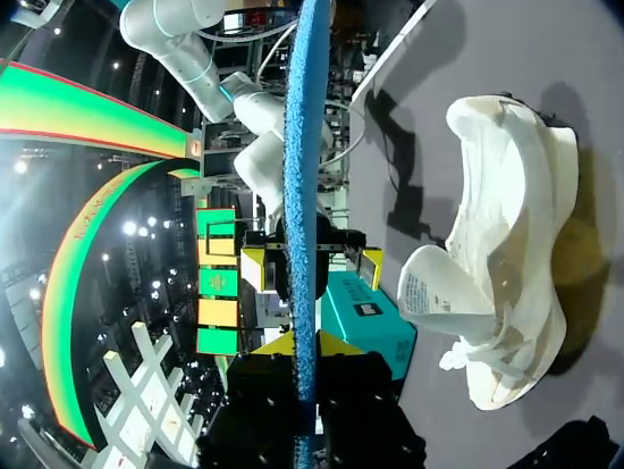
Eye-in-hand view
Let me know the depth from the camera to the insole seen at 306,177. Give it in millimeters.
approximately 59 mm

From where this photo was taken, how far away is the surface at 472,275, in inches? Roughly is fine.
approximately 6 in

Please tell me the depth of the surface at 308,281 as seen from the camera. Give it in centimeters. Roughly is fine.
approximately 6 cm

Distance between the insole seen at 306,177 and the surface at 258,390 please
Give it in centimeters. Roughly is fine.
approximately 7 cm

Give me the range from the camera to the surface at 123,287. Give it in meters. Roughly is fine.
approximately 4.20 m

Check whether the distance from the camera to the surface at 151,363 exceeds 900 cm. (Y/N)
N

